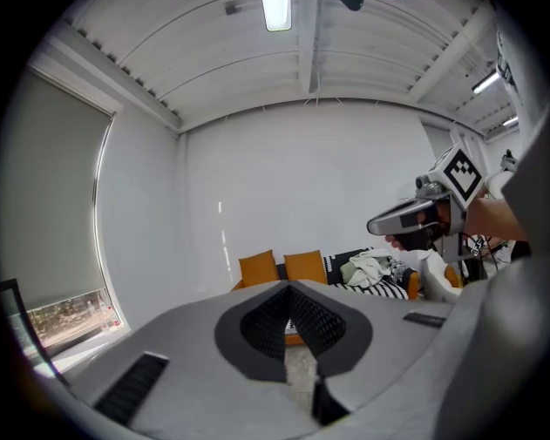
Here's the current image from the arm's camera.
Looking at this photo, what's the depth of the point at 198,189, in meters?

approx. 1.587 m

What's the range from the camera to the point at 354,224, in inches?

approx. 53.9 in

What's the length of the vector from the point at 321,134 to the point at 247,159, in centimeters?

approx. 99.0 cm

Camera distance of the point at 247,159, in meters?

approx. 1.529 m

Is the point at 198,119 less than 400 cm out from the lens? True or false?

true

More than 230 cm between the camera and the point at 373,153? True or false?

false

